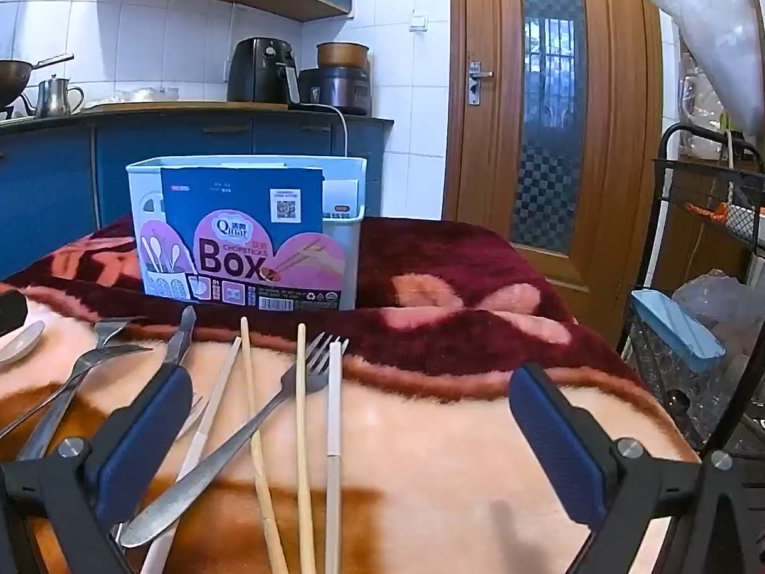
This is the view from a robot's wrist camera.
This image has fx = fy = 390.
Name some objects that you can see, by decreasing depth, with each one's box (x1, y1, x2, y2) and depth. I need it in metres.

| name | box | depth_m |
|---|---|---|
| black air fryer | [227, 37, 300, 104] | 1.219 |
| metal kettle | [22, 75, 85, 118] | 0.810 |
| metal fork | [119, 334, 340, 548] | 0.102 |

